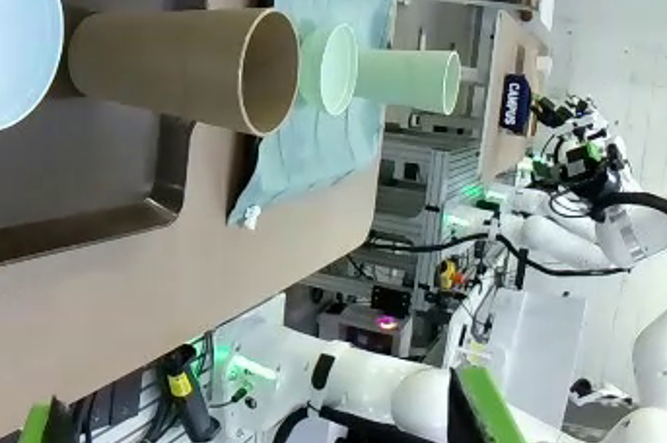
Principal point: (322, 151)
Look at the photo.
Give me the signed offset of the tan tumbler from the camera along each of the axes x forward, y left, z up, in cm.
(44.1, 7.0, 5.3)
